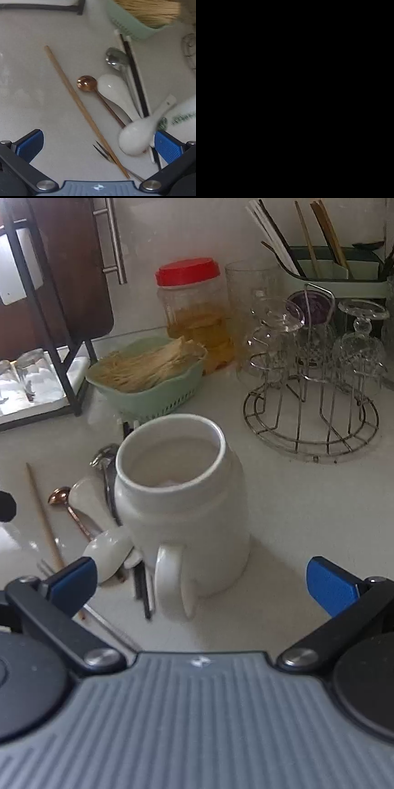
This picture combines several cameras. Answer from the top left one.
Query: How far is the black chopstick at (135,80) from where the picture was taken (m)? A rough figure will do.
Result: 0.32 m
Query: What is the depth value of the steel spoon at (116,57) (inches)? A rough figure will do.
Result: 13 in
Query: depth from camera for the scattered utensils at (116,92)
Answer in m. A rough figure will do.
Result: 0.29 m
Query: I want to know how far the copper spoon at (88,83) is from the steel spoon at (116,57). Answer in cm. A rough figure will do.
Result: 8 cm
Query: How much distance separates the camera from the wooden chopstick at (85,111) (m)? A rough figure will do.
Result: 0.28 m
